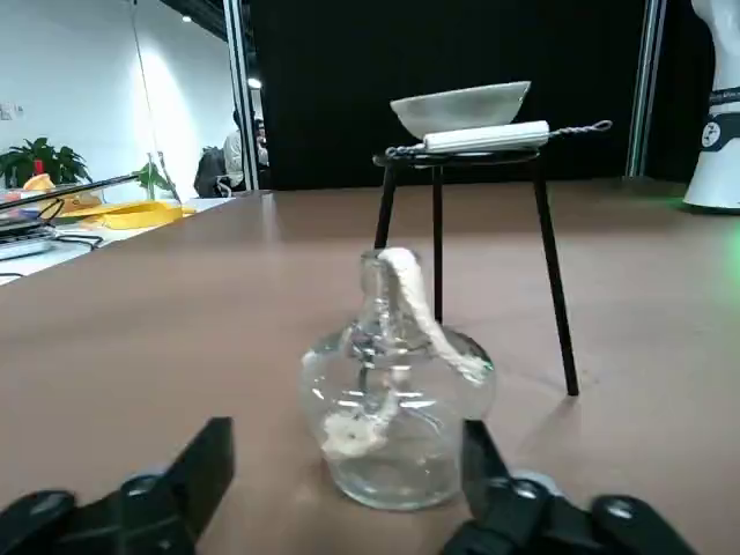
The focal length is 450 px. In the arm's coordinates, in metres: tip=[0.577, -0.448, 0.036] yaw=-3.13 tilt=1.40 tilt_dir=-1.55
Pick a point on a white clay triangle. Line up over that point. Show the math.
White clay triangle: at (487, 139)
Where the gripper would land: (348, 429)
Offset right in the picture ≈ 0.063 m
Offset up in the picture ≈ 0.069 m
Picture right, in the arm's axes = (cos(yaw), sin(yaw)) = (cos(-3.13), sin(-3.13)) = (-1.000, -0.012)
Picture up, in the arm's axes = (-sin(yaw), cos(yaw)) = (0.012, -1.000)
Move = offset right × picture right + offset up × picture up = 0.063 × (-1.000, -0.012) + 0.069 × (0.012, -1.000) = (-0.062, -0.070) m
Target = tip + move = (0.577, -0.448) + (-0.062, -0.070) = (0.515, -0.518) m
Distance to move = √((-0.062)² + (-0.070)²) = 0.094 m
Lined up already (within 0.02 m)? 0.094 ≥ 0.02, so no
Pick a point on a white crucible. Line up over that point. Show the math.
White crucible: at (460, 106)
Where the gripper would land: (348, 429)
Offset right in the picture ≈ 0.052 m
Offset up in the picture ≈ 0.071 m
Picture right, in the arm's axes = (cos(yaw), sin(yaw)) = (cos(-3.13), sin(-3.13)) = (-1.000, -0.012)
Picture up, in the arm's axes = (-sin(yaw), cos(yaw)) = (0.012, -1.000)
Move = offset right × picture right + offset up × picture up = 0.052 × (-1.000, -0.012) + 0.071 × (0.012, -1.000) = (-0.051, -0.072) m
Target = tip + move = (0.577, -0.448) + (-0.051, -0.072) = (0.526, -0.520) m
Distance to move = √((-0.051)² + (-0.072)²) = 0.088 m
Lined up already (within 0.02 m)? 0.088 ≥ 0.02, so no
